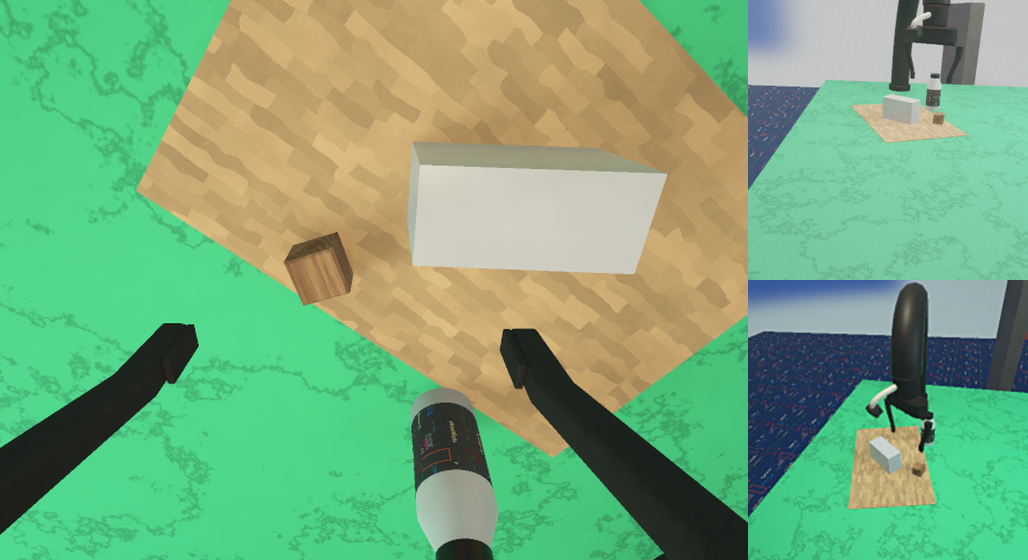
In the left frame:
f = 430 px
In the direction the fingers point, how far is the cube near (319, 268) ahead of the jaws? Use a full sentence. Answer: Looking down the gripper's axis, the fingertips are behind the cube near (319, 268) by 94 millimeters.
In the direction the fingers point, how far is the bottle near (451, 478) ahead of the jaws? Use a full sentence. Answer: Looking down the gripper's axis, the fingertips are behind the bottle near (451, 478) by 44 millimeters.
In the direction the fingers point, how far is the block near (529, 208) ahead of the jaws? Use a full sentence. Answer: Looking down the gripper's axis, the fingertips are behind the block near (529, 208) by 58 millimeters.
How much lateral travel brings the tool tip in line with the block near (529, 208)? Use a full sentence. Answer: Laterally, the block near (529, 208) lies away from the gripper tips by 74 millimeters to the right.
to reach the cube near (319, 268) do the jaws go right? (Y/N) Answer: N
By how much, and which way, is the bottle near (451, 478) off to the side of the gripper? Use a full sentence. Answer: Lining my fingers up with the bottle near (451, 478) takes a sideways move of 52 millimeters to the right.
